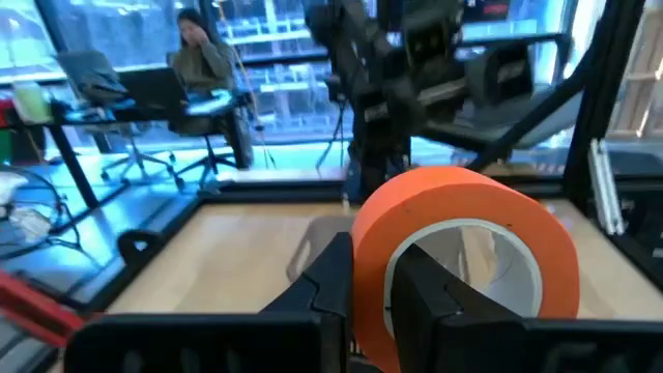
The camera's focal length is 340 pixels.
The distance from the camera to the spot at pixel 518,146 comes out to 698 mm.
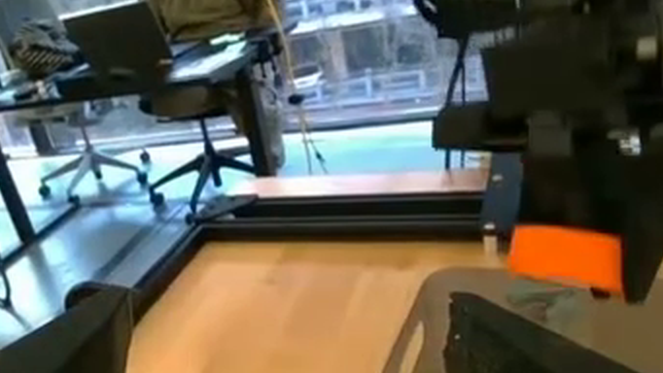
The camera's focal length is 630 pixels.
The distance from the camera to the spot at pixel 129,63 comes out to 2218 mm.
